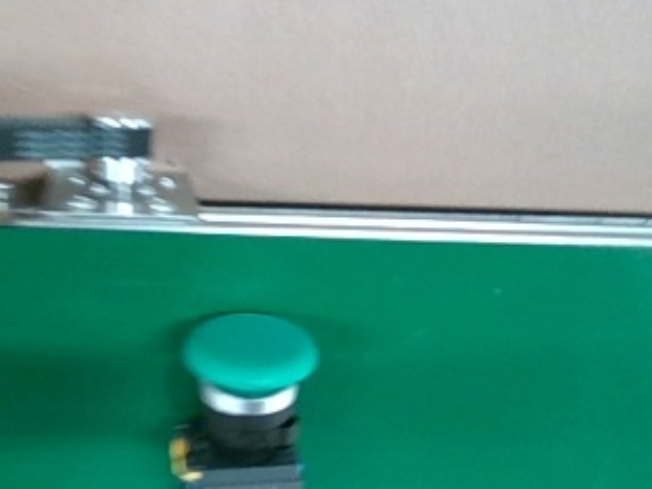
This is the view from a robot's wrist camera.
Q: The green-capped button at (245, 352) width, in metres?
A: 0.026 metres
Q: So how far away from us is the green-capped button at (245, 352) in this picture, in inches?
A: 9.7 inches
